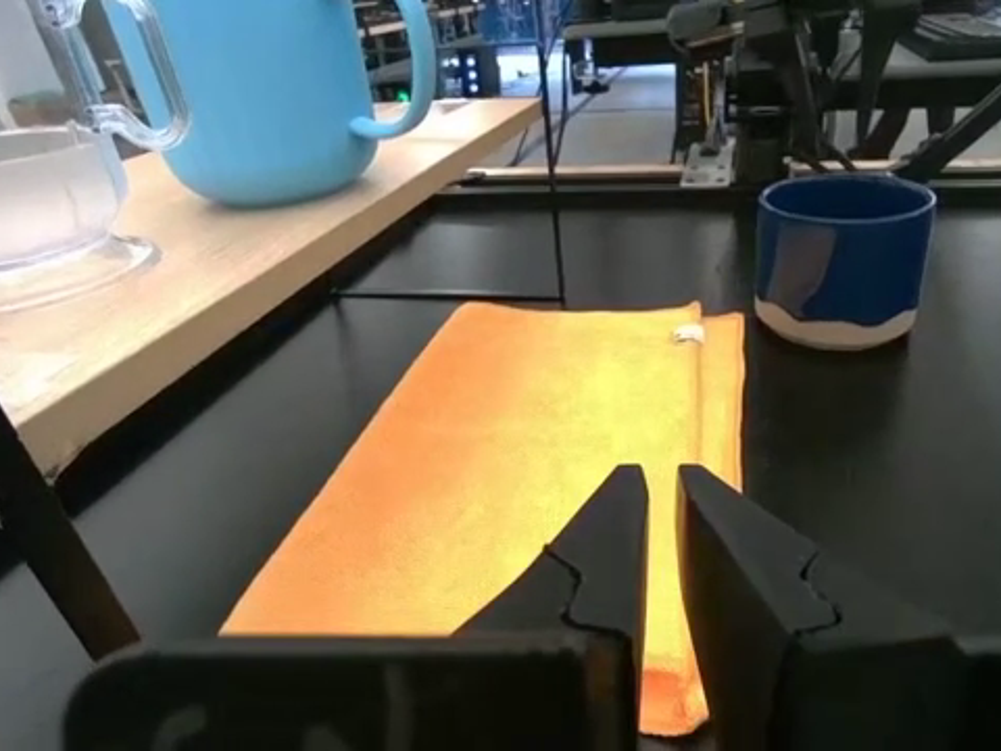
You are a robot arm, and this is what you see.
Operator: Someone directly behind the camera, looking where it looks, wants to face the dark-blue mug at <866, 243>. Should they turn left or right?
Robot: right
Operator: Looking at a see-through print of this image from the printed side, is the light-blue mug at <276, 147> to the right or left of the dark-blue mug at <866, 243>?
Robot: left
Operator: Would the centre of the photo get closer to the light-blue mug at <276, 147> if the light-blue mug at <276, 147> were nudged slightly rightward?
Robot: yes
